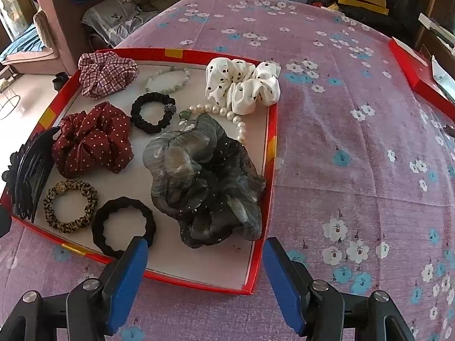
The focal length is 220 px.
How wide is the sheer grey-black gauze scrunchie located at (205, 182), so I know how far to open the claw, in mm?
About 96 mm across.
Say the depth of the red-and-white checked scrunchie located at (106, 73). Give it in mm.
The depth is 235 mm.
